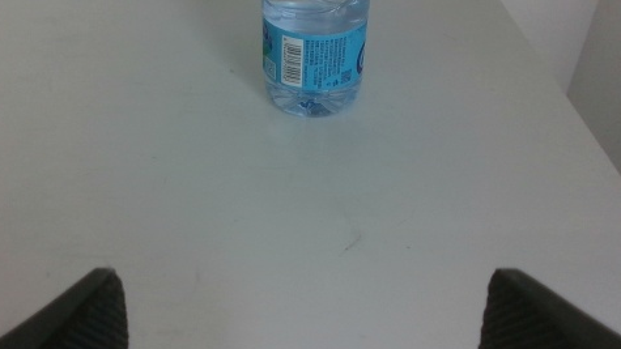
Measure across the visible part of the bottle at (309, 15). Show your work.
True size ≈ 6.0 cm
Edges: (263, 15), (366, 15)
Apparent size = 366 - 263 = 103 px
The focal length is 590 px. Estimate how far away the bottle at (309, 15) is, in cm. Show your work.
Distance = focal length · true size / apparent size = 590 · 6.0 / 103 = 34.4 cm
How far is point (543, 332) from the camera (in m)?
0.094
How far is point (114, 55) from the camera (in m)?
0.438
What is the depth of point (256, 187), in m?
0.321
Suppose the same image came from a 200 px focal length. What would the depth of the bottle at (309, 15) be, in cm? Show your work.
Distance = focal length · true size / apparent size = 200 · 6.0 / 103 = 11.7 cm
